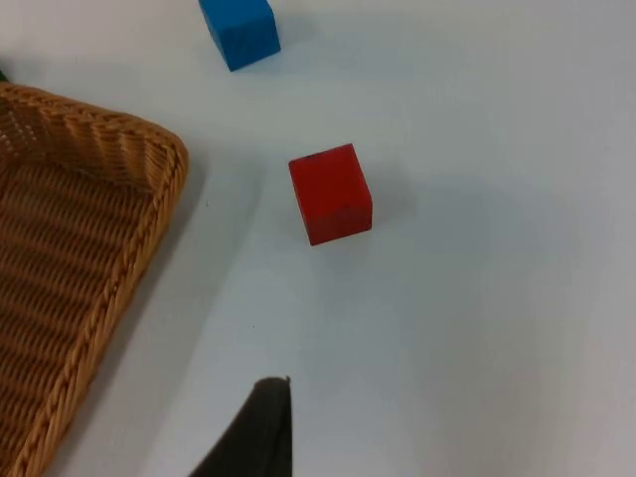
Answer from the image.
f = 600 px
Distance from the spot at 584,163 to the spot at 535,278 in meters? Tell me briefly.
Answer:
0.105m or so.
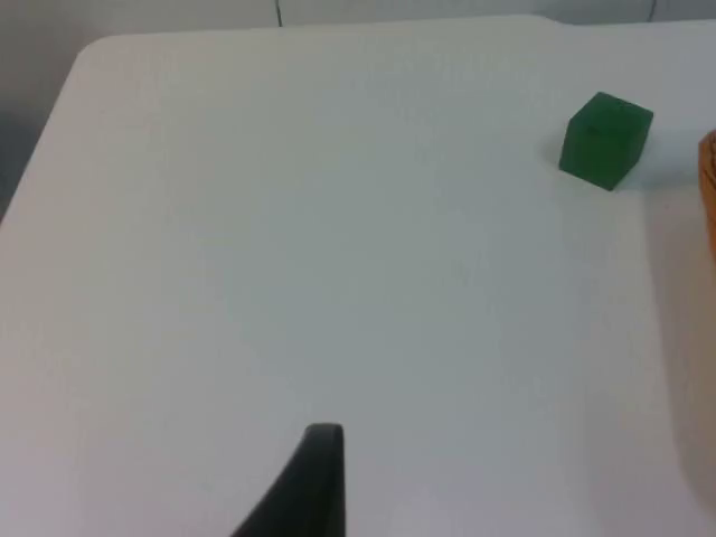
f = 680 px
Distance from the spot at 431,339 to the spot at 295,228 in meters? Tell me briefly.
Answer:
0.152m or so.
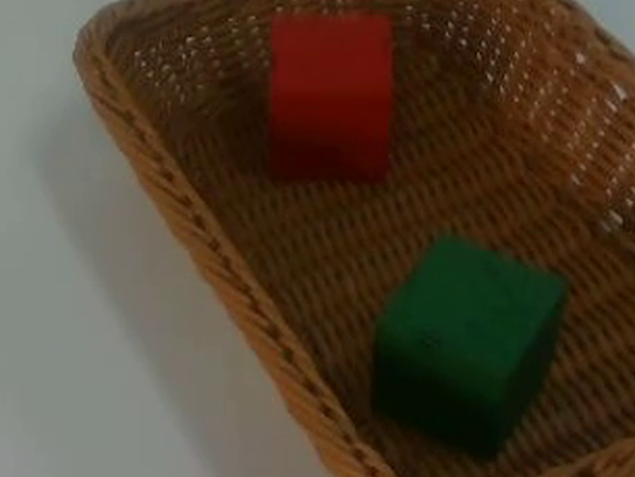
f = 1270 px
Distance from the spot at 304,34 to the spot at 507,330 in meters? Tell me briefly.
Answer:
0.174m or so.
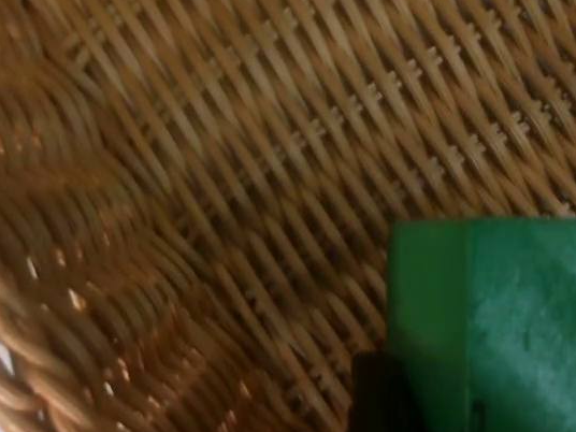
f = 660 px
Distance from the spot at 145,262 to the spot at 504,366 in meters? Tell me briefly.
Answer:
0.084m or so.
